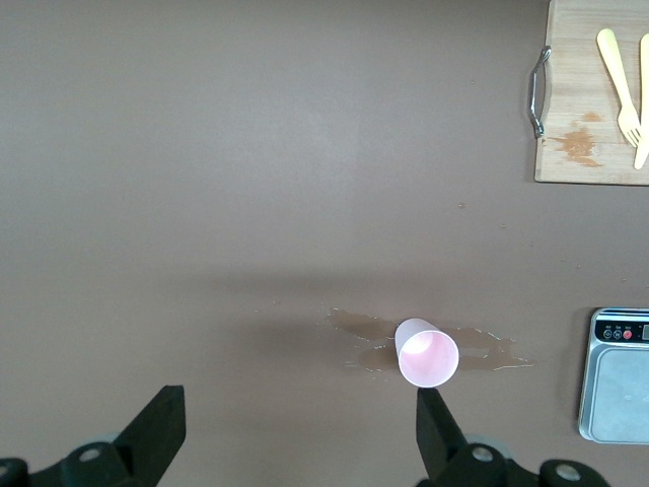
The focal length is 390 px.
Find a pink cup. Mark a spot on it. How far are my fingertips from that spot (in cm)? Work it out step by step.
Where the fingertips would meet: pixel (303, 396), depth ≈ 16.4 cm
Pink cup: pixel (427, 352), depth ≈ 56.0 cm
Forward = object depth - fingertip depth = 56.0 - 16.4 = 39.6 cm
Right of the fingertips ≈ 15.3 cm
Down from the fingertips ≈ 8.7 cm
Straight-line distance = √(forward² + right² + down²) = √(39.6² + 15.3² + 8.7²) = 43.3 cm
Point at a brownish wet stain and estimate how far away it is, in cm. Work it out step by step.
Location: (578, 142)
Edge pixels: (569, 132), (580, 164)
Apparent size = √((580 - 569)² + (164 - 132)²) = 34 px
True size ≈ 4.7 cm
Depth = focal length × true size / apparent size = 390 × 4.7 / 34 = 53.9 cm
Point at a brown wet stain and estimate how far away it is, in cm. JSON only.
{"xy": [589, 117], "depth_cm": 53.4}
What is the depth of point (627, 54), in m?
0.524
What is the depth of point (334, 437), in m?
0.593
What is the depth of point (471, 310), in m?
0.574
